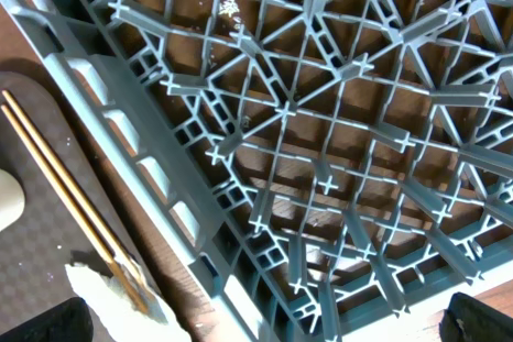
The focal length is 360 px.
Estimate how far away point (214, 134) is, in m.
0.307
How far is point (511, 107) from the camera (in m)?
0.284
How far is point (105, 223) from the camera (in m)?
0.351
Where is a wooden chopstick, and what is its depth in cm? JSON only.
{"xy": [45, 166], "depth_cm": 33.6}
